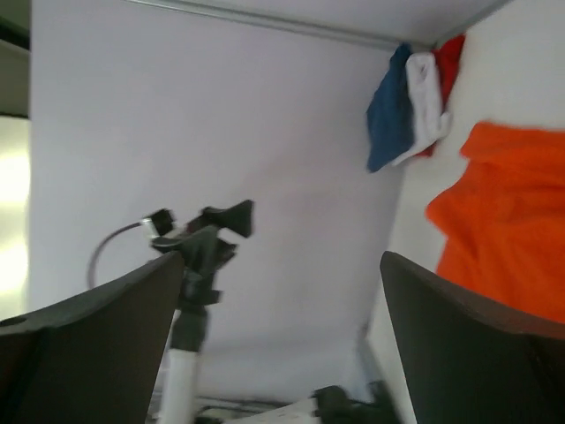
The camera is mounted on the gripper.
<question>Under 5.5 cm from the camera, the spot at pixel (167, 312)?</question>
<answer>No.</answer>
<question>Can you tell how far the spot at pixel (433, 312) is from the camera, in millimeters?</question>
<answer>93 mm.</answer>
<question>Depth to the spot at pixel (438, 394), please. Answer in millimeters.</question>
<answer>90 mm.</answer>
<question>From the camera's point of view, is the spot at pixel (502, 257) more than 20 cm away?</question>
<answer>Yes.</answer>
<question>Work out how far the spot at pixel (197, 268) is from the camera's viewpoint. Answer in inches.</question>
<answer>20.3 in.</answer>
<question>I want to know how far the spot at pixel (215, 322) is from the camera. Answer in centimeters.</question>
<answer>95.3 cm.</answer>
